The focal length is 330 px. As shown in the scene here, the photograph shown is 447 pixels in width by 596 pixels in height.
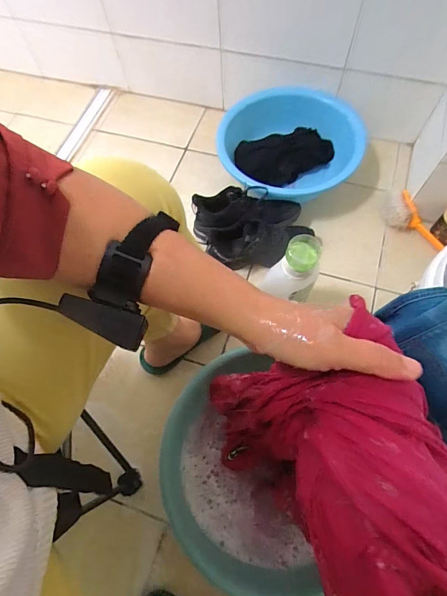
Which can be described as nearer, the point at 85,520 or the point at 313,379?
the point at 313,379

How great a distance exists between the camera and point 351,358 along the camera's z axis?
0.734 ft

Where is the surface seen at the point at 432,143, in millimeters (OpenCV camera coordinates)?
(594, -438, 953)

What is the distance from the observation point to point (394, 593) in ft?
0.565

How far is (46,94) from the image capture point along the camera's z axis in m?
1.361

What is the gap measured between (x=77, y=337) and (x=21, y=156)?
186mm

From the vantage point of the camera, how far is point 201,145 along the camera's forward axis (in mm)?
1068

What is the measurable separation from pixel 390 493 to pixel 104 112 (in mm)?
1390

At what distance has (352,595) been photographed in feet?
0.633

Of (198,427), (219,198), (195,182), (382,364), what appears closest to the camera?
(382,364)

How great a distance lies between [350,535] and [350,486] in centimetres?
2.7

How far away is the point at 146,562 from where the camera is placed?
2.080 ft

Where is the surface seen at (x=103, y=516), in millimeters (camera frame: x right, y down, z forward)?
(-231, 422, 645)

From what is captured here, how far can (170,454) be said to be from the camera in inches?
23.60

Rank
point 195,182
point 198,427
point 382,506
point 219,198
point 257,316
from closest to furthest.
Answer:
point 382,506 → point 257,316 → point 198,427 → point 219,198 → point 195,182

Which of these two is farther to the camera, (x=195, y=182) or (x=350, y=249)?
(x=195, y=182)

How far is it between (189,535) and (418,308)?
498 mm

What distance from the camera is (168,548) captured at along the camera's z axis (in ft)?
2.052

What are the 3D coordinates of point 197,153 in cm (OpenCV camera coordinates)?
(-8.2, -46.3, 107.1)

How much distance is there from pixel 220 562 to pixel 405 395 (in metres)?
0.472

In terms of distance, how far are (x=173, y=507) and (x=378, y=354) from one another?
0.498m

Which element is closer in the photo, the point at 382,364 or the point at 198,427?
the point at 382,364

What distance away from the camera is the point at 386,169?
3.440 ft
